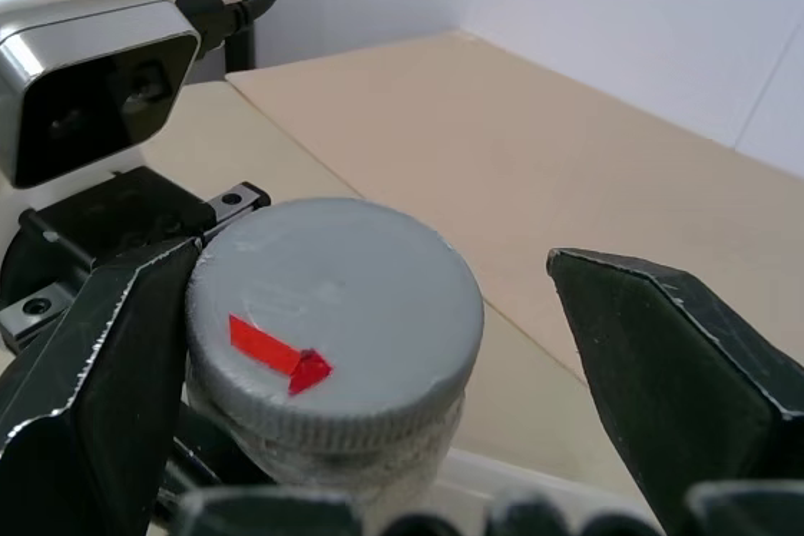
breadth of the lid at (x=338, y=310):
4.6cm
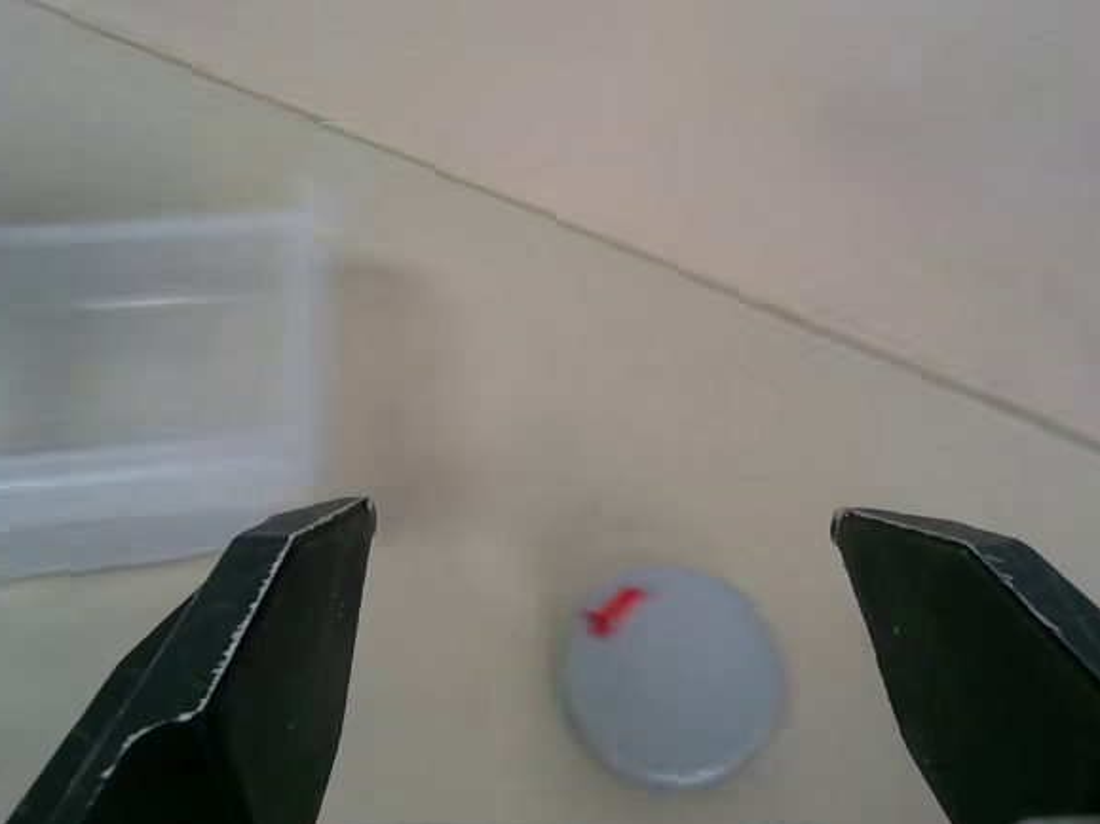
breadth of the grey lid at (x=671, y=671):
4.8cm
